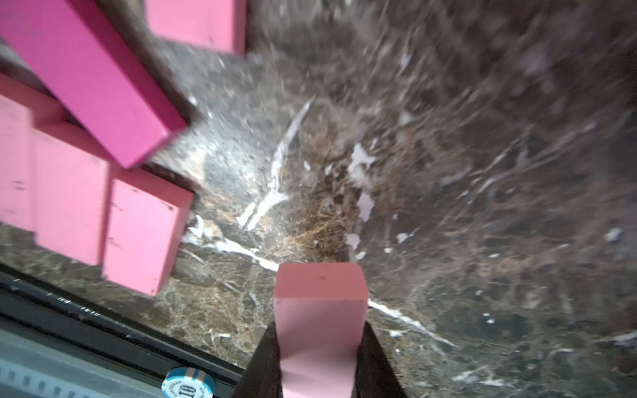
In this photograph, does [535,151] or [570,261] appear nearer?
[535,151]

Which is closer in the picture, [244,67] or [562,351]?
[244,67]

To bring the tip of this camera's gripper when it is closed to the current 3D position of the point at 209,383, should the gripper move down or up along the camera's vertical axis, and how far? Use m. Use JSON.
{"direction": "down", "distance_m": 0.085}

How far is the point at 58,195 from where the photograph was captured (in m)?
0.10

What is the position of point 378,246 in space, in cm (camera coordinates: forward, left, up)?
(12.8, -3.6, -2.3)

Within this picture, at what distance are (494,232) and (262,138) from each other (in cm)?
13.3

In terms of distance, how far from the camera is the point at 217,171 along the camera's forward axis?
0.363 feet

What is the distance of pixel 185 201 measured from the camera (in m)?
0.11

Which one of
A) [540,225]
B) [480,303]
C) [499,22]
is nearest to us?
[499,22]

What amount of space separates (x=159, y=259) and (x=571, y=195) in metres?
0.21

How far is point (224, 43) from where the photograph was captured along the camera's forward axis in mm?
77

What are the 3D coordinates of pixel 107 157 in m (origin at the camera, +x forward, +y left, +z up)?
(0.096, 0.089, 0.019)

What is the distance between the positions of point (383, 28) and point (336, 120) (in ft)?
0.12

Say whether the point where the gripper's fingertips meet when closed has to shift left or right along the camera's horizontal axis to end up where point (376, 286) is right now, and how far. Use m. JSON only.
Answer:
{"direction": "right", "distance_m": 0.038}

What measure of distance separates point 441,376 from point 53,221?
0.27 m

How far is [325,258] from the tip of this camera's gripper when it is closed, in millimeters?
43

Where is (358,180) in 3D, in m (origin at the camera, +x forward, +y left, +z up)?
(0.112, -0.021, 0.011)

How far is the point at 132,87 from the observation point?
8.3 cm

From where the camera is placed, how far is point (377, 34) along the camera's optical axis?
87mm

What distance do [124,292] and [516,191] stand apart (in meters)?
0.24

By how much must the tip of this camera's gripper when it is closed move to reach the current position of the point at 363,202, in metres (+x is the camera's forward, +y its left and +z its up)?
(0.022, -0.024, 0.051)

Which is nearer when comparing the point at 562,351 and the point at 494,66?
the point at 494,66

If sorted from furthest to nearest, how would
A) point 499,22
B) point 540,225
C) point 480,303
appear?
point 480,303, point 540,225, point 499,22

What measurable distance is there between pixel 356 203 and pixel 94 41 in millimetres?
118

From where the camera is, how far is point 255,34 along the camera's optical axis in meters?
0.09

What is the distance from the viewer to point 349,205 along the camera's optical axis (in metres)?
0.12

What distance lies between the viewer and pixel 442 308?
0.486 ft
